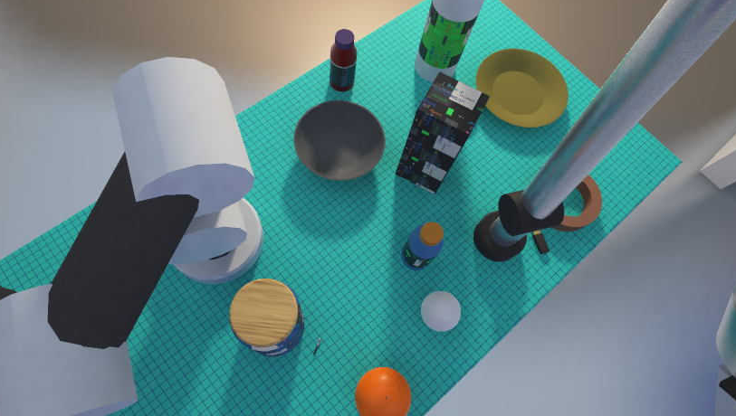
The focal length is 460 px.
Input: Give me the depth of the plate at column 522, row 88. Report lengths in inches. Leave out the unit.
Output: 33.4
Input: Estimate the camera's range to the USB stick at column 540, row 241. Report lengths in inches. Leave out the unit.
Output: 28.9
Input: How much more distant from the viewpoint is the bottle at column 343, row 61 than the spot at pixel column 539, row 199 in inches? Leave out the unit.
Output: 7.2
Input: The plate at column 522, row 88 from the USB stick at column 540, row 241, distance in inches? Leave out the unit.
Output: 11.7
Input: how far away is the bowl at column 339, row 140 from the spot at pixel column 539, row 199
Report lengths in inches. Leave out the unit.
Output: 13.8
